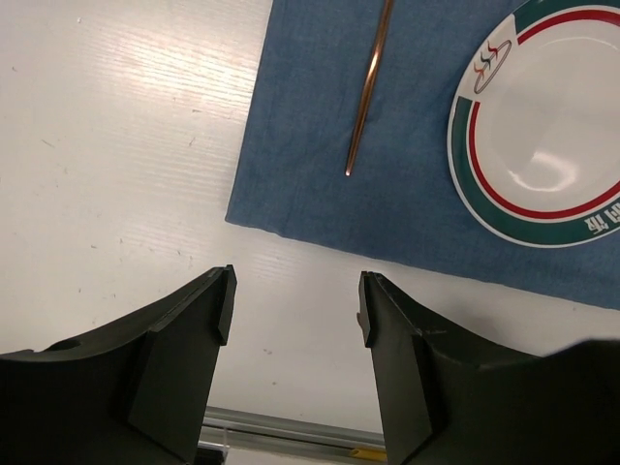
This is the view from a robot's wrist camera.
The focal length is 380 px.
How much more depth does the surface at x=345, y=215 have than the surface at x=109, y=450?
0.257 meters
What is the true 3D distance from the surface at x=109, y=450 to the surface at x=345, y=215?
0.272 meters
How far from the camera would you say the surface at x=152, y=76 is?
0.290 meters
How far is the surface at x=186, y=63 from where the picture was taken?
0.288 meters
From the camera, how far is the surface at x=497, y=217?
0.320 meters
